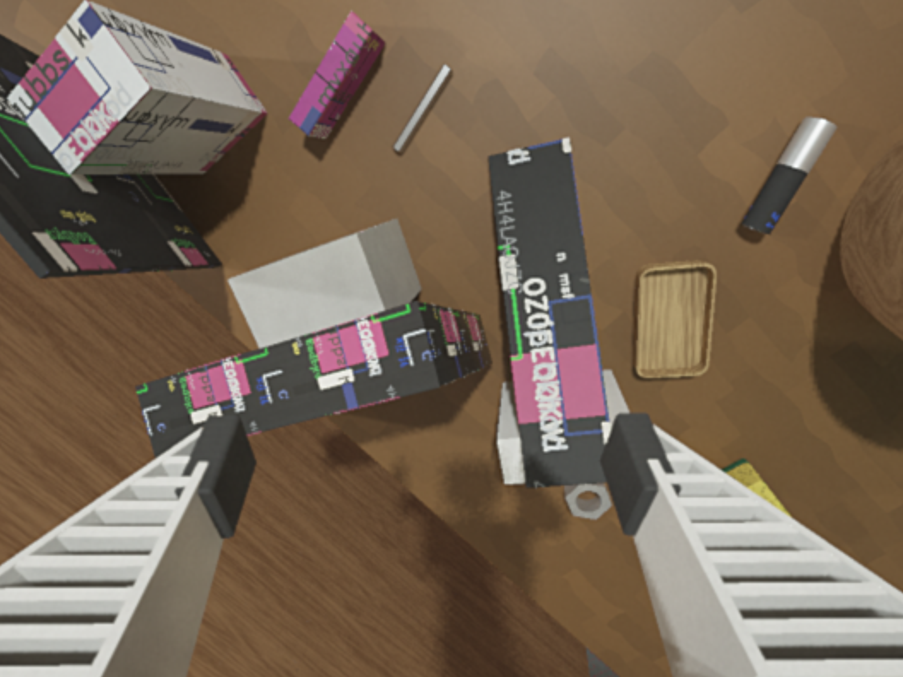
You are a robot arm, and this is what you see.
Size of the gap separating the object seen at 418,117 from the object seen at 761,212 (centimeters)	21
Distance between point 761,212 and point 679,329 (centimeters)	9
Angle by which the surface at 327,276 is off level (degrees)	0
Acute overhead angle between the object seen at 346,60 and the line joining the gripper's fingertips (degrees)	51
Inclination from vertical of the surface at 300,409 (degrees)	73
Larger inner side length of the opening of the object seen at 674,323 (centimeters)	8
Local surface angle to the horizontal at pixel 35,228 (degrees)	74
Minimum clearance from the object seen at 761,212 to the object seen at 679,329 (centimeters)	3
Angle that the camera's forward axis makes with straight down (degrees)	19
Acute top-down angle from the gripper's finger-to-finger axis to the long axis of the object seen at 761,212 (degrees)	70
